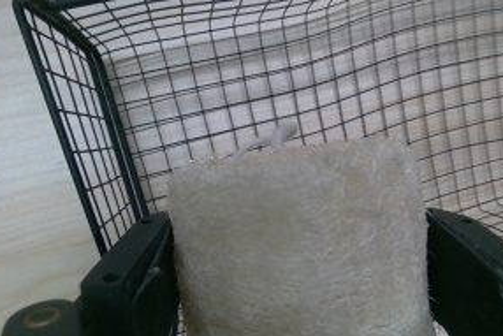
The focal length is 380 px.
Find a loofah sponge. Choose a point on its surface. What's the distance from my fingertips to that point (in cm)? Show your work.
Where the fingertips would meet: pixel (300, 233), depth: about 11.2 cm
Loofah sponge: pixel (299, 222), depth: about 7.4 cm
Ahead = object depth - fingertip depth = 7.4 - 11.2 = -3.8 cm
Right of the fingertips: about -0.4 cm
Down from the fingertips: about -0.4 cm
Straight-line distance = sqrt(ahead^2 + right^2 + down^2) = sqrt((-3.8)^2 + (-0.4)^2 + (-0.4)^2) = 3.8 cm
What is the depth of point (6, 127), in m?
0.189
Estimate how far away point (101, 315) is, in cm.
6.6
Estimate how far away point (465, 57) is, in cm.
23.3
